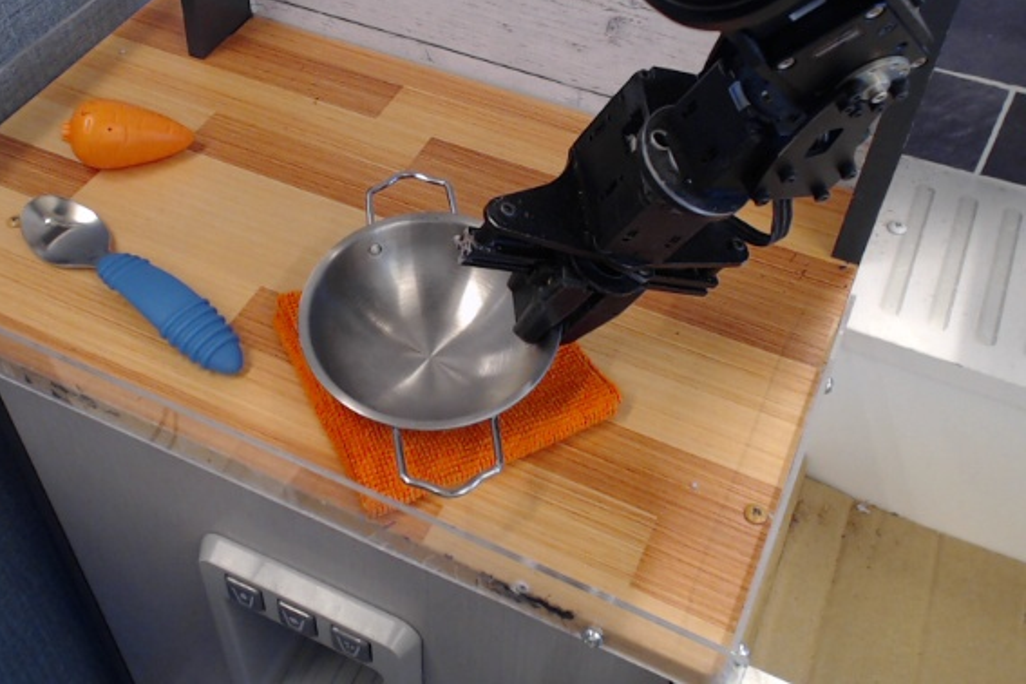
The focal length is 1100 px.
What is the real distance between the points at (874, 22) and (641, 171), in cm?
10.1
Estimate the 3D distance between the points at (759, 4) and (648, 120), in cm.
12.3
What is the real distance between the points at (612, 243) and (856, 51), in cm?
11.4
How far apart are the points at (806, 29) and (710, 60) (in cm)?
7.0
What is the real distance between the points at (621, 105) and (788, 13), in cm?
11.1
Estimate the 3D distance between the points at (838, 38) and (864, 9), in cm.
1.0
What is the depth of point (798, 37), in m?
0.26
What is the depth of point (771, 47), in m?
0.26
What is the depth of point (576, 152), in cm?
38.4
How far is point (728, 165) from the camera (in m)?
0.32
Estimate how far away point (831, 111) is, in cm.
28.4
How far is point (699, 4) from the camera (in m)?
0.23
